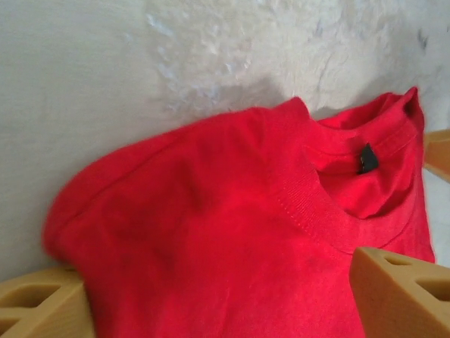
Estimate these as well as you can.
**To protect a centred gripper from the small black tag seen at x=368, y=159, on which side should a bumper pad go, left or right?**
right

**Is the statement 'the small black tag seen at x=368, y=159 is to the left of the gripper, as the camera sees it' true or false?**
false

